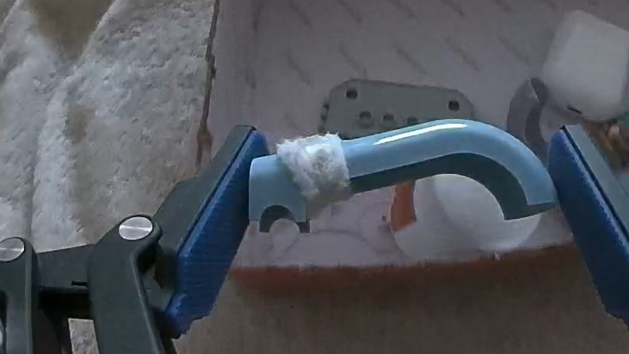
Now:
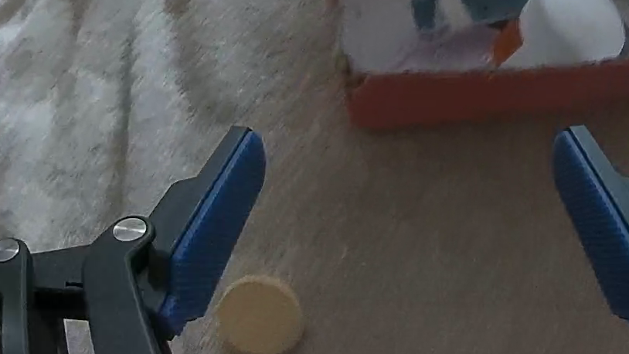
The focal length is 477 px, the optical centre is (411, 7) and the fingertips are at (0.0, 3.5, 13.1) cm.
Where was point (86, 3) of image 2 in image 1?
out of view
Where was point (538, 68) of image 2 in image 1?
[425, 264]
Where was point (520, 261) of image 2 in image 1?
out of view
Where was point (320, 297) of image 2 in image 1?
out of view
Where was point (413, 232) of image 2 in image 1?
out of view
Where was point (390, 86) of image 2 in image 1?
[259, 275]
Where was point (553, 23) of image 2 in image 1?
[446, 209]
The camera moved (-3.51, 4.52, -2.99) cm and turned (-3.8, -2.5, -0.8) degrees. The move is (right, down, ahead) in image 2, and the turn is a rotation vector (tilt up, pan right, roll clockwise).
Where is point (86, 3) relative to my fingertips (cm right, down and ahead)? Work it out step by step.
Match in image 1: out of view, so can't triangulate
Depth: about 21.6 cm
Right of the camera: about -17.8 cm
Down from the camera: about -0.2 cm
Offset = (right, down, depth) - fingertips = (-17.8, -0.2, 21.6) - (0.0, 3.5, 13.1) = (-17.8, -3.7, 8.5) cm
Would the fingertips close on that exact spot? no
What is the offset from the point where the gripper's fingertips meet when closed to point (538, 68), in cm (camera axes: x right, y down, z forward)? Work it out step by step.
Match in image 1: (425, 264)
Lens distortion: too large to triangulate
Depth: about 15.7 cm
Right of the camera: about 4.3 cm
Down from the camera: about 2.1 cm
Offset = (right, down, depth) - fingertips = (4.3, 2.1, 15.7) - (0.0, 3.5, 13.1) = (4.3, -1.4, 2.6) cm
Would the fingertips close on that exact spot? no
